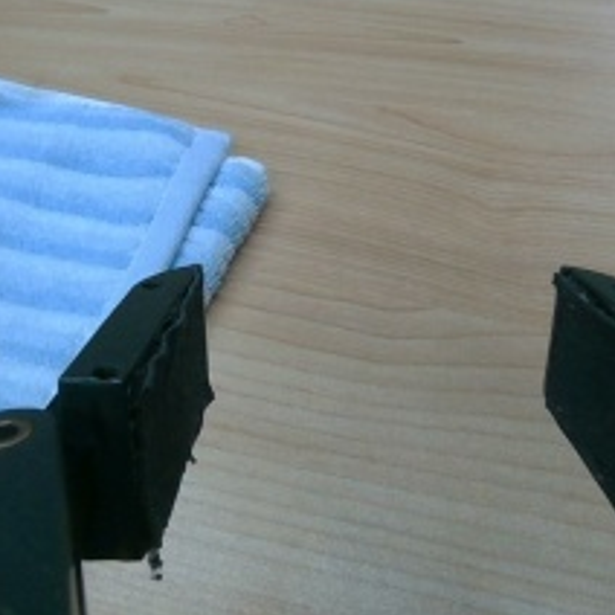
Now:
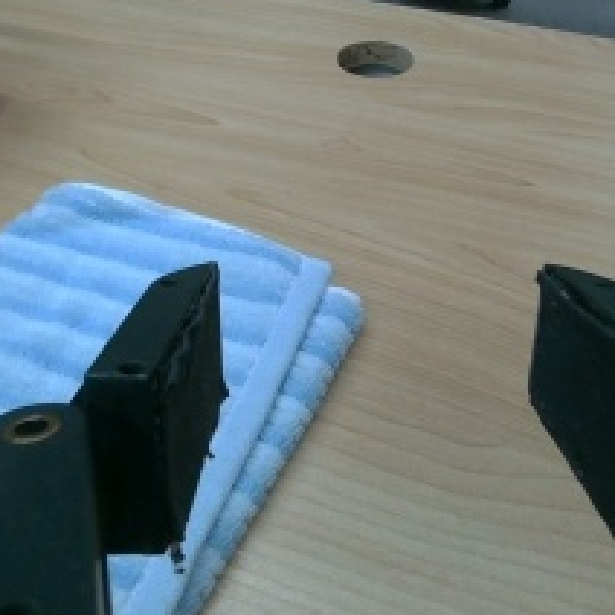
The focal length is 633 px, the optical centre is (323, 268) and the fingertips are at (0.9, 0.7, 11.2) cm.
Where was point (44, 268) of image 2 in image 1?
out of view
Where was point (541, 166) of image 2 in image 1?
[470, 23]
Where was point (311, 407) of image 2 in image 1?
[210, 286]
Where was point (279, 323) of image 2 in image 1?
[168, 197]
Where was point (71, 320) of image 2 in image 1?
out of view
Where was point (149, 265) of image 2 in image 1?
[17, 154]
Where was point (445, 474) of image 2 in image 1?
[368, 343]
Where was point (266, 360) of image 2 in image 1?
[154, 238]
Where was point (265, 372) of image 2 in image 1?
[153, 252]
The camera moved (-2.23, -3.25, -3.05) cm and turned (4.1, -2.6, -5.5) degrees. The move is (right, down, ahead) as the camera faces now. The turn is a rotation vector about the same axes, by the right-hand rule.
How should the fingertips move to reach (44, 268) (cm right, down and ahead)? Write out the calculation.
In image 1: out of view, so can't triangulate
Estimated depth ≈ 25.4 cm
Right of the camera = (x − centre x) × depth ÷ focal length = (44 − 323) × 25.4 ÷ 633 = -11.2 cm
Down from the camera = (y − centre y) × depth ÷ focal length = (268 − 268) × 25.4 ÷ 633 = 0.0 cm
Offset = (right, down, depth) − fingertips = (-11.2, 0.0, 25.4) − (0.9, 0.7, 11.2) = (-12.1, -0.7, 14.2) cm
Is that point where the fingertips would close? no
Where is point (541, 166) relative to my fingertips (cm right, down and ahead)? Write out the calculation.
In image 1: (470, 23)
Lens distortion: small
Without the rotation = (470, 23) rotated by (-4.1, 2.6, 5.5) degrees = (517, 87)
Shift in y = 87 − 166 = -79 px
Pixels from centre = 87 − 268 = -181 px
Depth = (focal length × move down − pixels from centre × move ahead) ÷ shift = (633 × (-3.25) − (-181) × (-3.05)) ÷ (-79) = (-2057.25 − 552.05) ÷ (-79) = -2609.3 ÷ (-79) = 33.0 cm
Right of the camera = (x − centre x) × depth ÷ focal length = (541 − 323) × 33.0 ÷ 633 = 11.4 cm
Down from the camera = (y − centre y) × depth ÷ focal length = (166 − 268) × 33.0 ÷ 633 = -5.3 cm
Offset = (right, down, depth) − fingertips = (11.4, -5.3, 33.0) − (0.9, 0.7, 11.2) = (10.5, -6.0, 21.8) cm
Is that point where the fingertips would close? no
